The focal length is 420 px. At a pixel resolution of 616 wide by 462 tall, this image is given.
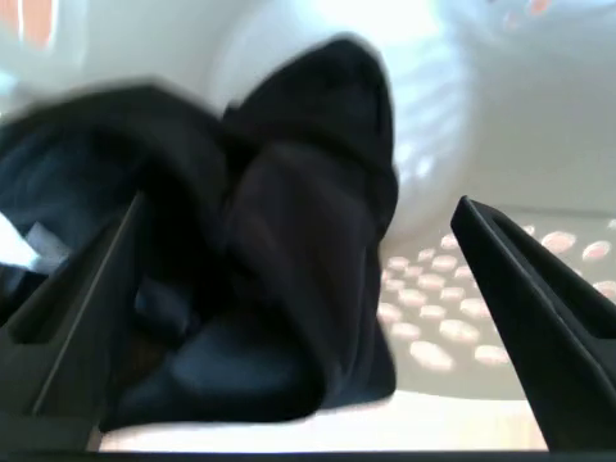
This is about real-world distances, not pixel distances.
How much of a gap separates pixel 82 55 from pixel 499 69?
0.44 metres

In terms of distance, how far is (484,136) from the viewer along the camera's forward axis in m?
0.46

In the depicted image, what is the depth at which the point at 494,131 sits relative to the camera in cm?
44.8

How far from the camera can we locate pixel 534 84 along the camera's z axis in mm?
412

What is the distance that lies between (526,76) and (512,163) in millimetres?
86

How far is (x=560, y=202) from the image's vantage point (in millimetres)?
355

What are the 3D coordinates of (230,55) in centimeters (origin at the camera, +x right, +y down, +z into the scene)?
(-8.4, -18.9, 44.4)

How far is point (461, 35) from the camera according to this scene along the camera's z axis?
45.8 cm

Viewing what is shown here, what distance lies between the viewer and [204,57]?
445 millimetres

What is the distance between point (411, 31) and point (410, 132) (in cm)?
10.9

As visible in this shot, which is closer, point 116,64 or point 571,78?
point 571,78

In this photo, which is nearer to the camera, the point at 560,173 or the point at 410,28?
the point at 560,173

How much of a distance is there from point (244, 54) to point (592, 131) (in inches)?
12.94

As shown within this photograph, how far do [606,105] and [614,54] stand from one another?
4.0cm

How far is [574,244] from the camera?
297 mm

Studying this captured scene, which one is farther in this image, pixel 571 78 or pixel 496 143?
pixel 496 143

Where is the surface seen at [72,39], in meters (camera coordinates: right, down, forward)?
(-0.254, -0.207, 0.425)

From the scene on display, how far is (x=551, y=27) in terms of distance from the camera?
395 millimetres

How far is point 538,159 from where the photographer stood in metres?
0.39

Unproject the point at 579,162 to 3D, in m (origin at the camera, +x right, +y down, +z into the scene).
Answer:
(0.219, -0.056, 0.355)

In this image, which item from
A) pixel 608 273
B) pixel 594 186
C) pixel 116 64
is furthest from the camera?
pixel 116 64

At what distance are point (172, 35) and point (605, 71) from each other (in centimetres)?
40.4

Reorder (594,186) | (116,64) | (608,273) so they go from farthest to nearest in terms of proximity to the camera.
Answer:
(116,64)
(594,186)
(608,273)
